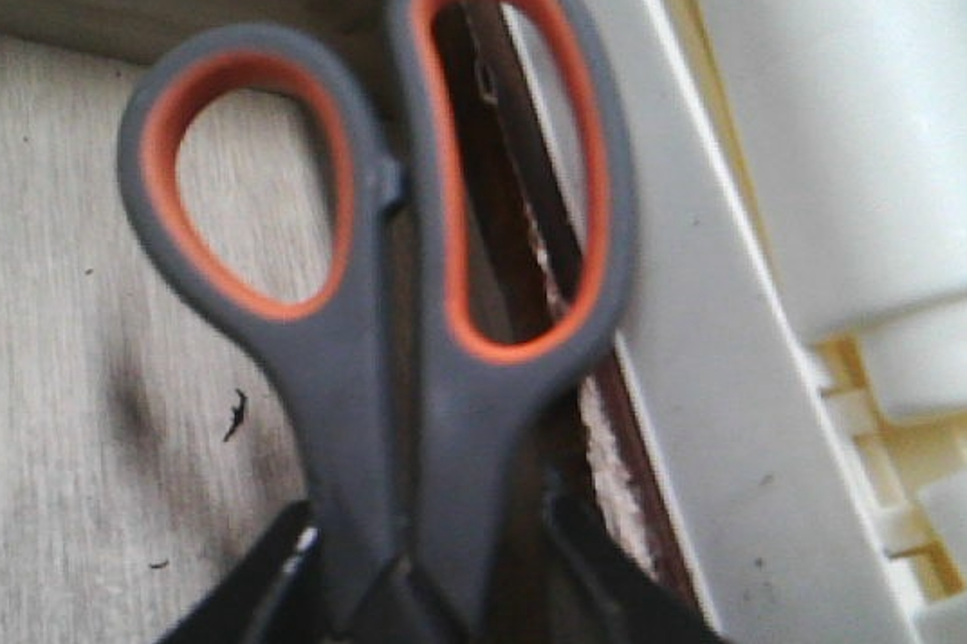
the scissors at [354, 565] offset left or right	12 millimetres to the left.
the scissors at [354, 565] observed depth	105 millimetres.
